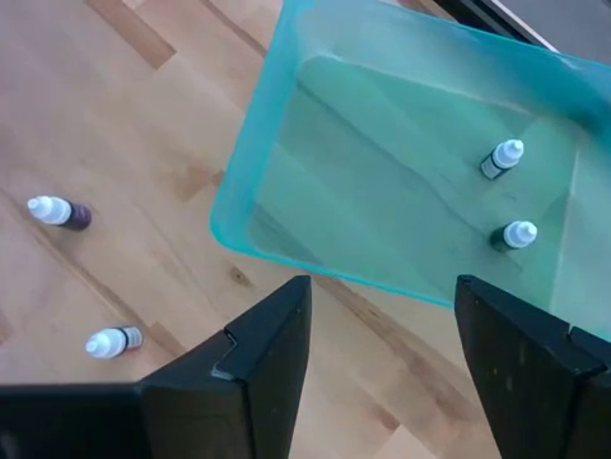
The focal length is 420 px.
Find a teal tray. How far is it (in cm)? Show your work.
Pixel: (329, 260)
Edge pixels: (409, 296), (479, 31)
Size in the image = √((479 − 409)² + (296 − 31)²) = 274 px
Physical size ≈ 19.1 cm
Depth = focal length × physical size / size in the image = 420 × 19.1 / 274 = 29.3 cm
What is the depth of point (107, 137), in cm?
31.4
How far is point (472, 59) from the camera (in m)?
0.304
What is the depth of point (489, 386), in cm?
9.1
